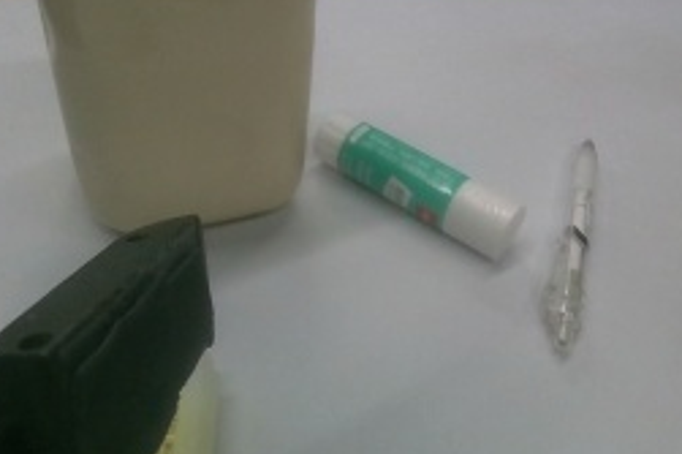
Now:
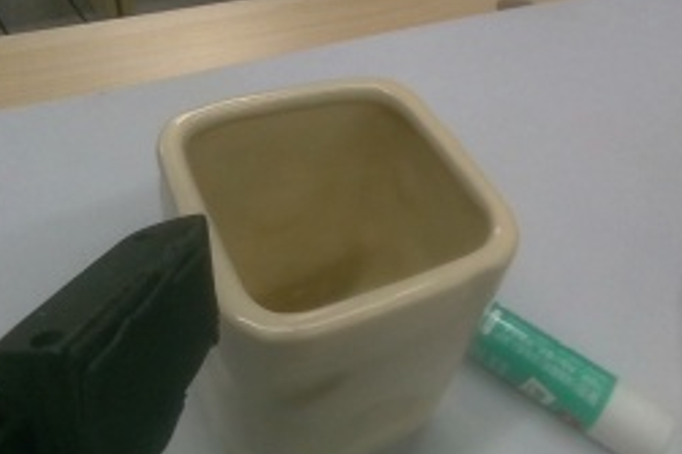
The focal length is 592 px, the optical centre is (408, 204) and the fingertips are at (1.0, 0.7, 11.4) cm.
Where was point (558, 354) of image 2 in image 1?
[416, 157]
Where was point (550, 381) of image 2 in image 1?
[406, 177]
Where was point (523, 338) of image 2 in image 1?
[385, 145]
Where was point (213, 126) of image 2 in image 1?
out of view
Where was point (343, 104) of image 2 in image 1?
out of view
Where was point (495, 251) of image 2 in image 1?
out of view
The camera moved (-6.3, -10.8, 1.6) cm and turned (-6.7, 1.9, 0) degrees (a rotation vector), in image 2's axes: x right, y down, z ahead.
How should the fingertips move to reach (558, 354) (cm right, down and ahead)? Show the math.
In image 1: (416, 157)
Lens distortion: small
Corrected for the turn = (416, 157) rotated by (6.7, -1.9, 0) degrees = (396, 86)
Parallax in y = 86 - 354 = -268 px
Pixels from centre = 86 - 204 = -118 px
Depth = (focal length * move down - pixels from centre * move ahead) / parallax = (592 * (-10.8) - (-118) * 1.6) / (-268) = (-6393.6 - (-188.8)) / (-268) = -6204.8 / (-268) = 23.2 cm
Right of the camera = (x - centre x) * depth / focal length = (558 - 408) * 23.2 / 592 = 5.9 cm
Down from the camera = (y - centre y) * depth / focal length = (354 - 204) * 23.2 / 592 = 5.9 cm
Offset = (right, down, depth) - fingertips = (5.9, 5.9, 23.2) - (1.0, 0.7, 11.4) = (4.9, 5.2, 11.8) cm
Is that point where the fingertips would close? no
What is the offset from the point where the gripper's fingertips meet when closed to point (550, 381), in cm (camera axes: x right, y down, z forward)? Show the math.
In image 1: (406, 177)
Lens distortion: small
Corrected for the turn = (406, 177) rotated by (6.7, -1.9, 0) degrees = (386, 107)
Parallax in y = 107 - 381 = -274 px
Pixels from centre = 107 - 204 = -97 px
Depth = (focal length * move down - pixels from centre * move ahead) / parallax = (592 * (-10.8) - (-97) * 1.6) / (-274) = (-6393.6 - (-155.2)) / (-274) = -6238.4 / (-274) = 22.8 cm
Right of the camera = (x - centre x) * depth / focal length = (550 - 408) * 22.8 / 592 = 5.5 cm
Down from the camera = (y - centre y) * depth / focal length = (381 - 204) * 22.8 / 592 = 6.8 cm
Offset = (right, down, depth) - fingertips = (5.5, 6.8, 22.8) - (1.0, 0.7, 11.4) = (4.5, 6.1, 11.4) cm
Is that point where the fingertips would close? no
